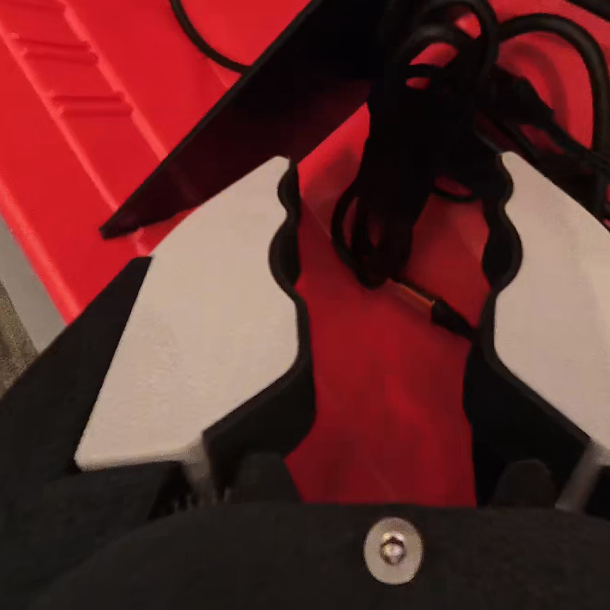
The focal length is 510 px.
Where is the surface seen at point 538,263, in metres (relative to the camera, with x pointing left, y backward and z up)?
(-0.042, -0.085, 0.007)

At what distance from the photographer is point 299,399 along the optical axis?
0.078 metres

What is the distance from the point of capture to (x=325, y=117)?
16.6 cm

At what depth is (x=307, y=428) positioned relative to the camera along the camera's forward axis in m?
0.085

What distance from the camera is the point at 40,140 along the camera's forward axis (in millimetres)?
159

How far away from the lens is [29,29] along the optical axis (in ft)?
0.561

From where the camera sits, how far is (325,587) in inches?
2.12

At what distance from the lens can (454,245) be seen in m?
0.182

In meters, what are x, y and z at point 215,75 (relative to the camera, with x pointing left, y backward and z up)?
(0.039, -0.215, 0.101)

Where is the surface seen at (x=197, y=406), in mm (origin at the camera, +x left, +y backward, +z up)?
(13, -74, -12)

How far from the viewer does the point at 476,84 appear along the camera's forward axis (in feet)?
0.372

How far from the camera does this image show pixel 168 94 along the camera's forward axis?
0.635ft
